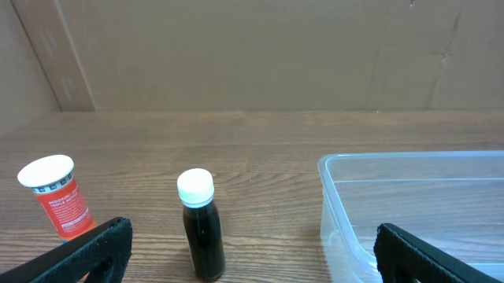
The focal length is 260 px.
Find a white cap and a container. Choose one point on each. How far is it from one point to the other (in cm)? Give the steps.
White cap: at (194, 181), depth ≈ 21.3 cm
Container: at (429, 192), depth ≈ 27.2 cm
Gap in the image plane ≈ 23.9 cm
Depth gap = 27.2 - 21.3 = 5.9 cm
Distance = sqrt(gap in the image plane^2 + depth gap^2) = sqrt(23.9^2 + 5.9^2) = 24.6 cm
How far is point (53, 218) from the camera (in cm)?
20.0
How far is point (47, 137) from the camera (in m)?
0.53
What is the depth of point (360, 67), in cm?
56.1
